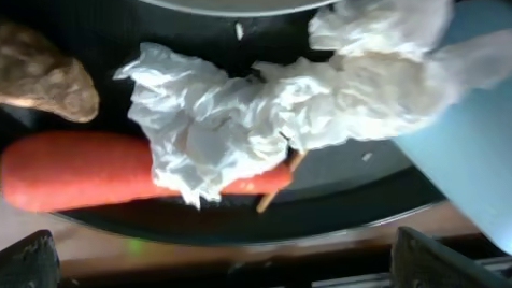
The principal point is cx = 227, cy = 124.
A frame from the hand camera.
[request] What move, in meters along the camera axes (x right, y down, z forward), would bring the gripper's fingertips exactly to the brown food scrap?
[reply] (-0.072, -0.053, 0.016)
